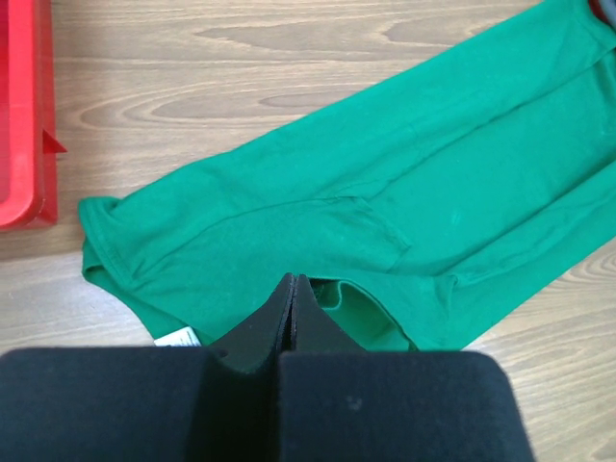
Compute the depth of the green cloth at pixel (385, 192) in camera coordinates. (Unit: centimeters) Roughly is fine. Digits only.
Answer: 36
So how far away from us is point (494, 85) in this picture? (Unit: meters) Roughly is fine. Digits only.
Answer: 0.40
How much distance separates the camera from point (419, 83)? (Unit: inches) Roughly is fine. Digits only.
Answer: 15
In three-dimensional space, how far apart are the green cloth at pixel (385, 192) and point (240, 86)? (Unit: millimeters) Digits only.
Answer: 168
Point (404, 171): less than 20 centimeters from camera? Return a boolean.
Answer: false
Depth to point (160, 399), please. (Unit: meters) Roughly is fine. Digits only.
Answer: 0.03
